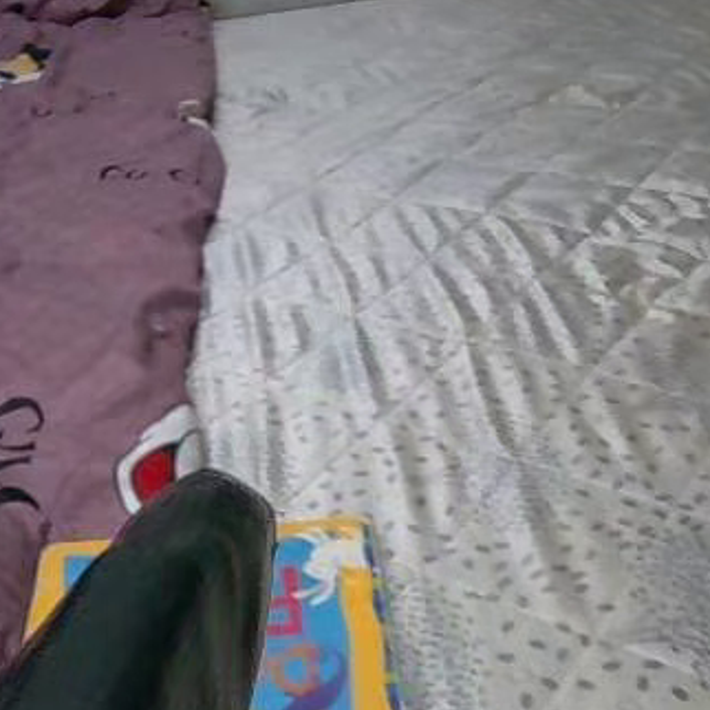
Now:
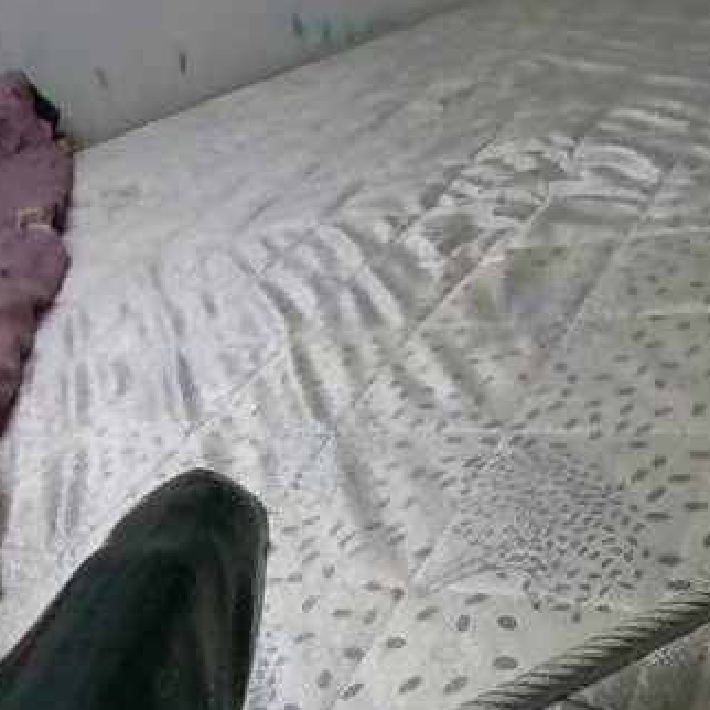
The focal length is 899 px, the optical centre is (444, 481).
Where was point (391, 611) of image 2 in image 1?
[580, 655]
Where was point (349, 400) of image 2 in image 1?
[530, 430]
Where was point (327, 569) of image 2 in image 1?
[521, 599]
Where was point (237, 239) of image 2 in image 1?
[402, 201]
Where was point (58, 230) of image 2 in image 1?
[210, 125]
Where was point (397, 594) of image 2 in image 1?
[585, 640]
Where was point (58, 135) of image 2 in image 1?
[202, 3]
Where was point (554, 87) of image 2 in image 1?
out of view
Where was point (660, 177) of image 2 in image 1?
out of view
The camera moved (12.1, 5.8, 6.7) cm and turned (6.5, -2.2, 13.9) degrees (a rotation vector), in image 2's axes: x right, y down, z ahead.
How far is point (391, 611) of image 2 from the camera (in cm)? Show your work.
In image 1: (580, 655)
Lens distortion: small
With the camera's turn undone = (580, 655) rotated by (-6.5, 2.2, -13.9) degrees = (671, 720)
Disparity in x = 671 - 391 = 280 px
Pixels from centre = 671 - 444 = 227 px
Depth = (focal length * move right - pixels from centre * move ahead) / disparity = (899 * 12.1 - 227 * 6.7) / 280 = (10877.9 - 1520.9) / 280 = 9357 / 280 = 33.4 cm
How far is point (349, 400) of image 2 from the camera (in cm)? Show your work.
In image 1: (530, 430)
Lens distortion: small
With the camera's turn undone = (530, 430) rotated by (-6.5, 2.2, -13.9) degrees = (562, 508)
Disparity in x = 562 - 349 = 213 px
Pixels from centre = 562 - 444 = 118 px
Depth = (focal length * move right - pixels from centre * move ahead) / disparity = (899 * 12.1 - 118 * 6.7) / 213 = (10877.9 - 790.6) / 213 = 10087.3 / 213 = 47.4 cm
